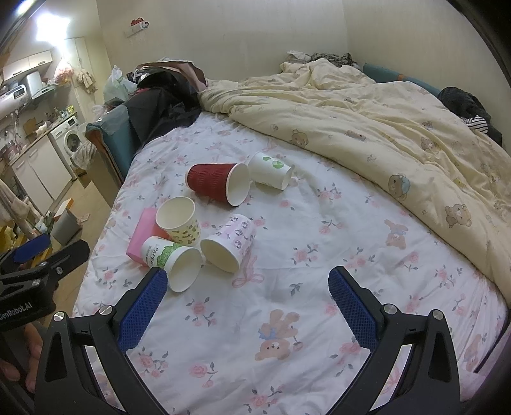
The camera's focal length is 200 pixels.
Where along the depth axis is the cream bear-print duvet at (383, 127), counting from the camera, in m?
0.443
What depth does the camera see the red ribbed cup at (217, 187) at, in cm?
36.7
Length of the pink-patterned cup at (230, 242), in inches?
3.5
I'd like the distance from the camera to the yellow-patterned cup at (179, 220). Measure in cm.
30.3
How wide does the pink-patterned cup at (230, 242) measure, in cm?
5.5
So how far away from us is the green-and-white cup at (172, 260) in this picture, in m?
0.246
